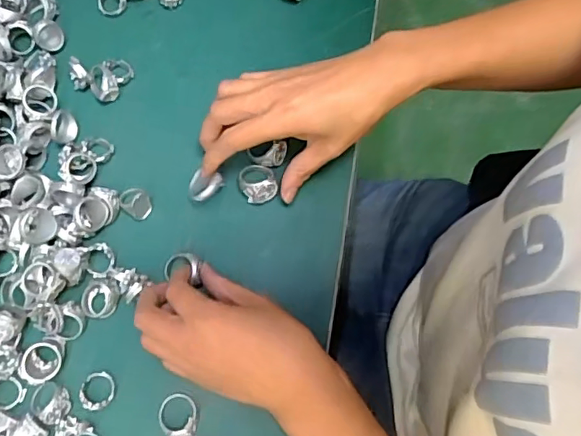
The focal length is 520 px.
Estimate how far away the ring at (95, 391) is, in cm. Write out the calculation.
Endpoints: (95, 372), (95, 412)
Real size: about 2.7 cm
Size in pixels = 412 - 372 = 40 px
Distance = focal length * real size / size in pixels = 520 * 2.7 / 40 = 35.1 cm
